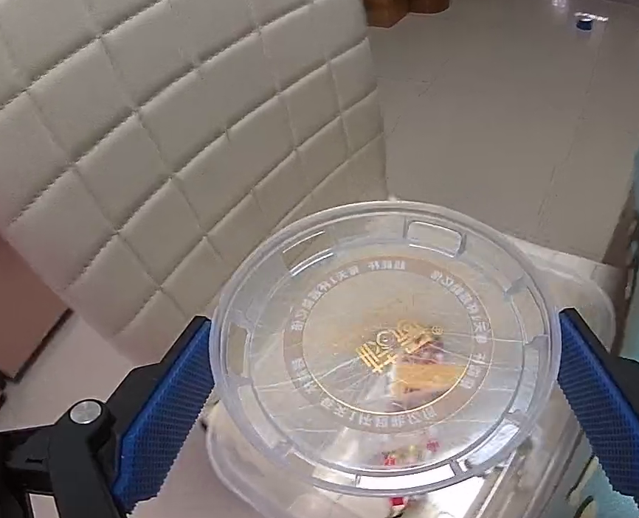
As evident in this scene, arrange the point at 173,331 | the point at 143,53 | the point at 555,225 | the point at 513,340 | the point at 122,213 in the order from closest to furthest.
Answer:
the point at 513,340, the point at 143,53, the point at 122,213, the point at 173,331, the point at 555,225

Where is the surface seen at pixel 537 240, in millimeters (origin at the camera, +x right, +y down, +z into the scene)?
(552, -36, 1062)

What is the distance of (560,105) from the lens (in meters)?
1.345

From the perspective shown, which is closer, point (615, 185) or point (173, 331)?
point (173, 331)

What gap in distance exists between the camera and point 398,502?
38.2 cm

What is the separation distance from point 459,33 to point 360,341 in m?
2.040

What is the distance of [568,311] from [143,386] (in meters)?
0.102

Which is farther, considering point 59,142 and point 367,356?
point 59,142

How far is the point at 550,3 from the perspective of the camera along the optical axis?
184.0cm

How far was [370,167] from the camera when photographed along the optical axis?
1.796 ft

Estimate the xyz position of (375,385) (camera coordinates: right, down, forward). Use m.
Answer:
(0.014, 0.033, 0.116)

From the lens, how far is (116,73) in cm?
27.9

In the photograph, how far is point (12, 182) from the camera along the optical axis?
0.793 ft

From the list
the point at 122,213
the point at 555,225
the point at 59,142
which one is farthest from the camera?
the point at 555,225

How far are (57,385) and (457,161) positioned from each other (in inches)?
53.36

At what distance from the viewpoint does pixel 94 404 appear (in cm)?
7.9

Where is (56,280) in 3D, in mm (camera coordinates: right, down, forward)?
(-193, 22, 292)

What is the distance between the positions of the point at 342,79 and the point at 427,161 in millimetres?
947

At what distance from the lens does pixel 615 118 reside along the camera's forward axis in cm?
124.9

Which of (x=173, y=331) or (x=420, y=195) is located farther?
(x=420, y=195)

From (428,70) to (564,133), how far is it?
624mm

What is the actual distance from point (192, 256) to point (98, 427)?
327 mm

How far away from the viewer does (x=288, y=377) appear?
4.66 inches
